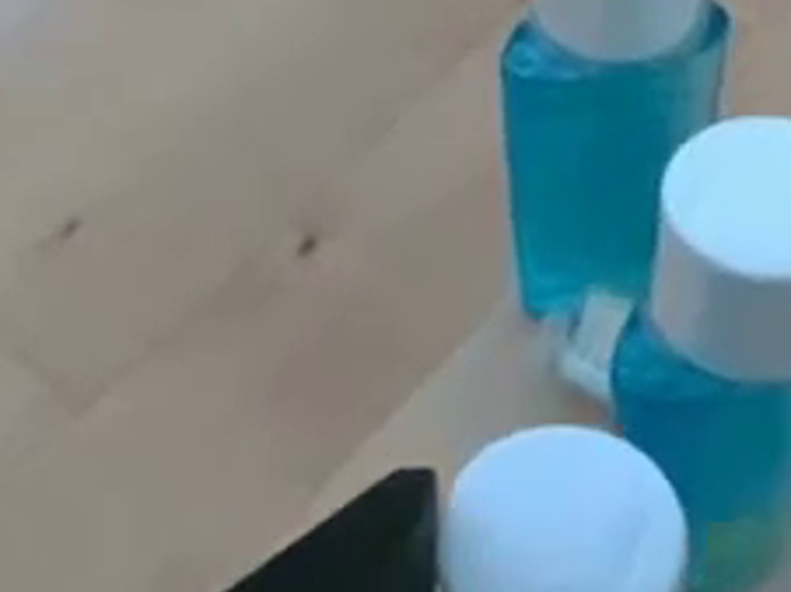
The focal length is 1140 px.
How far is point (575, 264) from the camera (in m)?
0.194
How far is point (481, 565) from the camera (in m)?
0.093
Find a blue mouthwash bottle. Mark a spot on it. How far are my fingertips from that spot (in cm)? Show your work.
Where the fingertips would meet: pixel (625, 508), depth ≈ 11.0 cm
Blue mouthwash bottle: pixel (617, 50), depth ≈ 15.4 cm
Forward = object depth - fingertip depth = 15.4 - 11.0 = 4.4 cm
Right of the fingertips ≈ 0.3 cm
Down from the fingertips ≈ -5.4 cm
Straight-line distance = sqrt(forward^2 + right^2 + down^2) = sqrt(4.4^2 + 0.3^2 + (-5.4)^2) = 7.0 cm
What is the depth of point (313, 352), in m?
0.209
